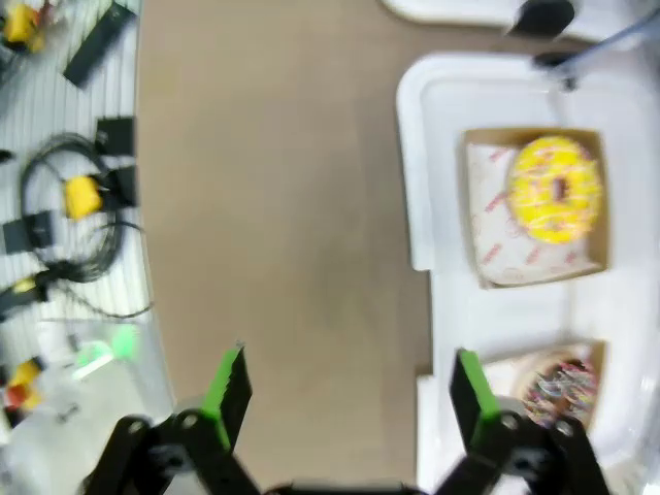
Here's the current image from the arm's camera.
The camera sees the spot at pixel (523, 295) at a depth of 32 centimetres.
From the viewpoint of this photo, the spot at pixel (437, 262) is 32 centimetres away.
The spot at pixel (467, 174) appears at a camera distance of 30 centimetres.
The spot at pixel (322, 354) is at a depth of 35 centimetres.
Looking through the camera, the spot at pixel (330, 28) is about 30 centimetres away.
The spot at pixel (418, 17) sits 27 centimetres from the camera.
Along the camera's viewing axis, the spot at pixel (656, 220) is 29 centimetres out.
